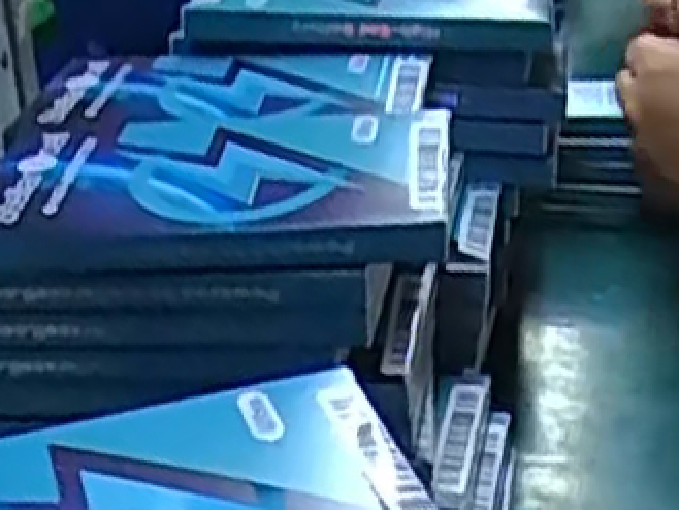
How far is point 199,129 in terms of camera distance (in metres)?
0.424

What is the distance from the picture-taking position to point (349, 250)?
14.13 inches

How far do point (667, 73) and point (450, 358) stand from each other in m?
0.250

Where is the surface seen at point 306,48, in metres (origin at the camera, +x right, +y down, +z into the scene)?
(-0.012, -0.073, 0.489)

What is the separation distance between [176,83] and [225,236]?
0.130 meters

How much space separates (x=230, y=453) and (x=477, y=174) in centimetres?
24.5

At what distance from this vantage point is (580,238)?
777 millimetres

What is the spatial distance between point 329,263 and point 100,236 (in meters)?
0.062

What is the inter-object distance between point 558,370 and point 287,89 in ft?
0.834

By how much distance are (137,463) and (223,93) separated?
196 millimetres

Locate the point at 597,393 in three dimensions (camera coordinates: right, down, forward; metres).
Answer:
(0.118, 0.063, 0.630)

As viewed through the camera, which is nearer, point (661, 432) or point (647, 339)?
point (661, 432)

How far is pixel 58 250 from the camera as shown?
1.216 ft

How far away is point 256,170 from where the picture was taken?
0.386m

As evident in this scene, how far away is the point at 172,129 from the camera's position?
426mm

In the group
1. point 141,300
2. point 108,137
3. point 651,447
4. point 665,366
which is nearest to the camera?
point 141,300

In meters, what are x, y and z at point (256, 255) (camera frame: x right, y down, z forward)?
(-0.022, 0.000, 0.365)

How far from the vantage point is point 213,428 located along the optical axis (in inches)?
11.93

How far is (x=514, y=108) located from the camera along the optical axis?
0.502 meters

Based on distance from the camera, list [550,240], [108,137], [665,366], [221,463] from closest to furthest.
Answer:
[221,463] → [108,137] → [665,366] → [550,240]

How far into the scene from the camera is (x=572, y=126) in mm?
772

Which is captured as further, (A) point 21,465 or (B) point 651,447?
(B) point 651,447

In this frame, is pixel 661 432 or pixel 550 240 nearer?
pixel 661 432
